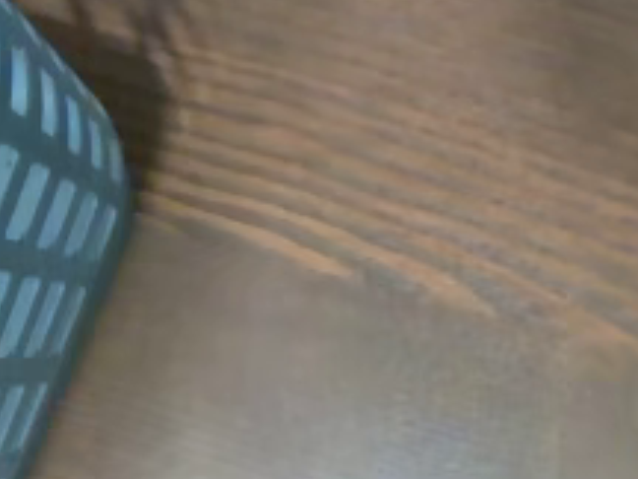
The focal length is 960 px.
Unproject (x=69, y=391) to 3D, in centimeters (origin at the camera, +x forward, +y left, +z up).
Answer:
(43.5, 9.9, -6.3)

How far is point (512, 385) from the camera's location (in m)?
0.398

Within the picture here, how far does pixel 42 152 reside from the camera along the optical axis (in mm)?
313

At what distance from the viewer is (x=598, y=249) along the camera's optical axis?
15.72 inches

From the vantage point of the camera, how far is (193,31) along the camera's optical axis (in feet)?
1.478

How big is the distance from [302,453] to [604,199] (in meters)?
0.166

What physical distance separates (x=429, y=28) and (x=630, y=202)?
0.118 metres

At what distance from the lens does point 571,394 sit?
1.286 ft

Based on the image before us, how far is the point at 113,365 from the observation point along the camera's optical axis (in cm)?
43.2

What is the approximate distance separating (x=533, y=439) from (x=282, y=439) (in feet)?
0.341

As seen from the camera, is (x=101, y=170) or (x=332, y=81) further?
(x=332, y=81)

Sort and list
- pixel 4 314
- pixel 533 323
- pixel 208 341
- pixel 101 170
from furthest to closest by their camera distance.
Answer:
pixel 208 341, pixel 533 323, pixel 101 170, pixel 4 314

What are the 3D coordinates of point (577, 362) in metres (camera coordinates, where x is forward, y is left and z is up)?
(0.394, -0.108, -0.052)

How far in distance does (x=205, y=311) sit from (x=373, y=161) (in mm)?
95

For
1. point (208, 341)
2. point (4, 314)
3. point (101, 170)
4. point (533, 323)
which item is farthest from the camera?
point (208, 341)

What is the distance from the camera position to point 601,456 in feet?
1.265

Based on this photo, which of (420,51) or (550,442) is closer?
(550,442)

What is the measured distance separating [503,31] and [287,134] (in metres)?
0.105

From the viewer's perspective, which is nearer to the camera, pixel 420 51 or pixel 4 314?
pixel 4 314

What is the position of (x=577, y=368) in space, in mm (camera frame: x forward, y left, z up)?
(393, -108, -54)

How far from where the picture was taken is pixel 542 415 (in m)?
0.393

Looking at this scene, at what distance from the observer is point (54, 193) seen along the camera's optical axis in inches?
13.05
